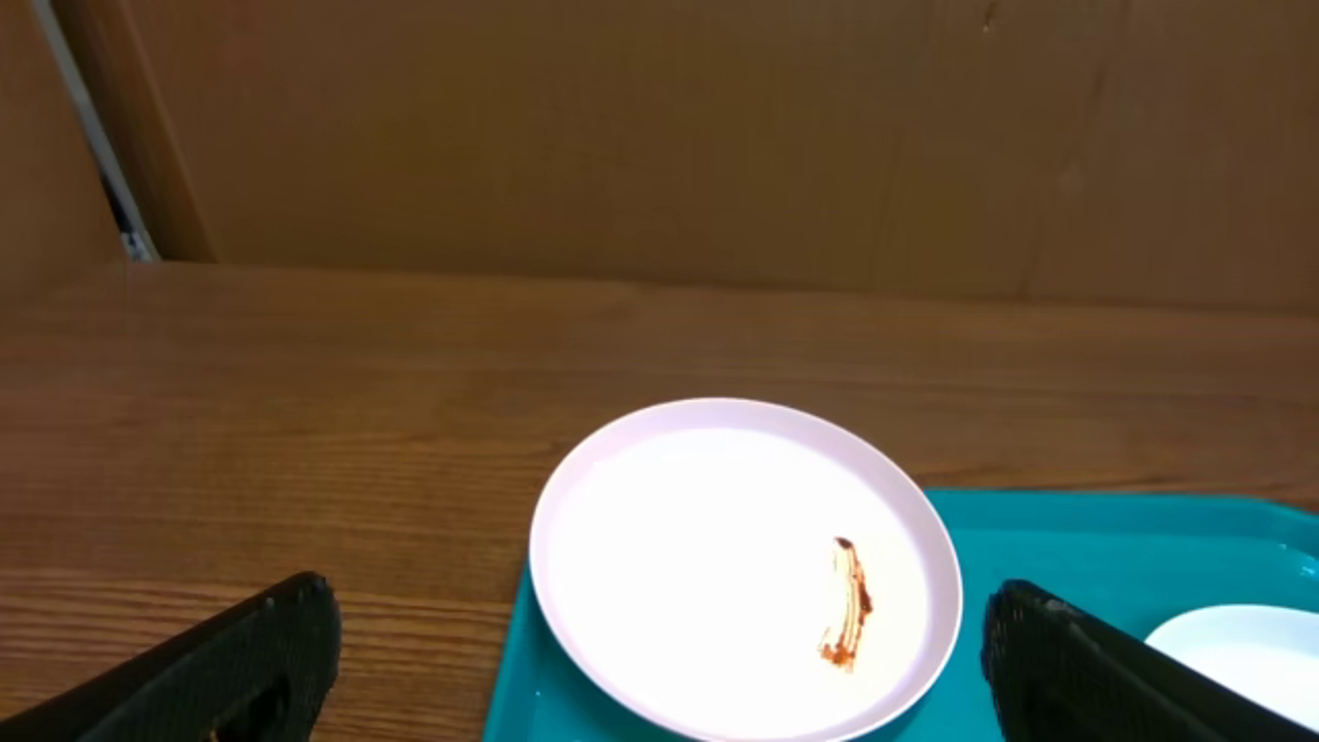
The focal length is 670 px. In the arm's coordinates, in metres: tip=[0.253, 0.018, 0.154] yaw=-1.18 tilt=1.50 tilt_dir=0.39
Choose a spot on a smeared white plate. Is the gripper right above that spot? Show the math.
Smeared white plate: at (745, 567)
Going straight down, the gripper lands: below the image
Error right in the image ≈ 0.044 m
Error up in the image ≈ 0.157 m
Image right, in the arm's axes = (cos(yaw), sin(yaw)) = (cos(-1.18), sin(-1.18)) = (0.381, -0.925)
Image up, in the arm's axes = (-sin(yaw), cos(yaw)) = (0.925, 0.381)
Move = error right × image right + error up × image up = 0.044 × (0.381, -0.925) + 0.157 × (0.925, 0.381) = (0.162, 0.019) m
Target = tip + move = (0.253, 0.018) + (0.162, 0.019) = (0.415, 0.037) m
Distance to move = √(0.162² + 0.019²) = 0.163 m
Lined up (within 0.02 m)? 0.163 ≥ 0.02, so no
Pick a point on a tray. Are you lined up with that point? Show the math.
Tray: at (1155, 547)
Going straight down, the gripper lands: below the image
Error right in the image ≈ 0.259 m
Error up in the image ≈ 0.186 m
Image right, in the arm's axes = (cos(yaw), sin(yaw)) = (cos(-1.18), sin(-1.18)) = (0.381, -0.925)
Image up, in the arm's axes = (-sin(yaw), cos(yaw)) = (0.925, 0.381)
Move = error right × image right + error up × image up = 0.259 × (0.381, -0.925) + 0.186 × (0.925, 0.381) = (0.271, -0.169) m
Target = tip + move = (0.253, 0.018) + (0.271, -0.169) = (0.524, -0.151) m
Distance to move = √(0.271² + (-0.169)²) = 0.319 m
Lined up (within 0.02 m)? 0.319 ≥ 0.02, so no
